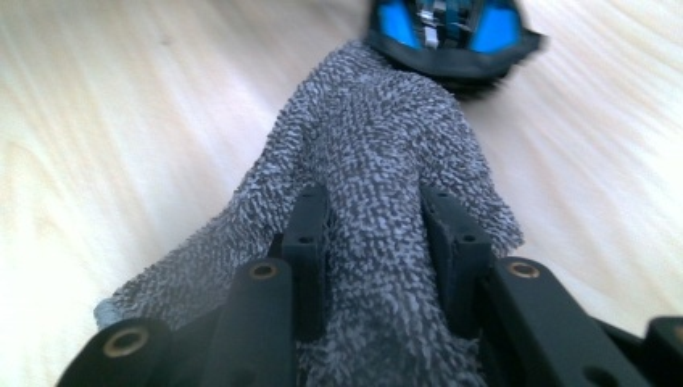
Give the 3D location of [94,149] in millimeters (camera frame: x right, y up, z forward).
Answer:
(-108, 19, 152)

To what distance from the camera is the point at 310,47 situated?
0.172m

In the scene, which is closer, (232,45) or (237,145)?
(237,145)

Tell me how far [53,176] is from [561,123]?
0.221 m

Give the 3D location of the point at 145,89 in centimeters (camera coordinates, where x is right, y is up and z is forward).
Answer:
(-9.2, 4.9, 16.4)

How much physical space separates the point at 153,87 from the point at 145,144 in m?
0.030

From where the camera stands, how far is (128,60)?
0.170m

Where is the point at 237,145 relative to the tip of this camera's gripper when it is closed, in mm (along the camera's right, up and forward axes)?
(-54, 27, 40)

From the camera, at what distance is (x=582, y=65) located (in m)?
0.167

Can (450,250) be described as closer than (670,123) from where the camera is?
Yes

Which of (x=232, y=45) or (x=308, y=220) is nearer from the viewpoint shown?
(x=308, y=220)

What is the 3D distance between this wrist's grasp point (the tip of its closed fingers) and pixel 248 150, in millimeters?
67

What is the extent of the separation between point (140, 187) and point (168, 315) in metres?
0.076

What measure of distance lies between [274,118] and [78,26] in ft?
0.392

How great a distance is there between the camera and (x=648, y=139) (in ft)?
0.496

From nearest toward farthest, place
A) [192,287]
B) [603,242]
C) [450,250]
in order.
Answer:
1. [450,250]
2. [192,287]
3. [603,242]

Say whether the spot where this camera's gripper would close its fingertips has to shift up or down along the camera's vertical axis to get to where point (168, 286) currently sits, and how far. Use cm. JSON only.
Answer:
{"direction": "down", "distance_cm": 1.8}

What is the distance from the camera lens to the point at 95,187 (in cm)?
14.5

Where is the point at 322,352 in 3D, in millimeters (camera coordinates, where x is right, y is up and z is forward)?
(-4, -34, 74)

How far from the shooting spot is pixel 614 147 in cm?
15.0

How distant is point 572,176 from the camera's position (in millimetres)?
145

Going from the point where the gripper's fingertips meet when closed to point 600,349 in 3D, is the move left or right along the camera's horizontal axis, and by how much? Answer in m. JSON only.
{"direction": "right", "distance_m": 0.027}

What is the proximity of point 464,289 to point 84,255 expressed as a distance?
14.0 centimetres

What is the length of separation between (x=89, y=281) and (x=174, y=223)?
0.037 metres

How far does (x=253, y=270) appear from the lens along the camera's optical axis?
68 mm

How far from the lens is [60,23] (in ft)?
0.589

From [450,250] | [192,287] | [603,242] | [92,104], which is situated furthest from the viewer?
[92,104]
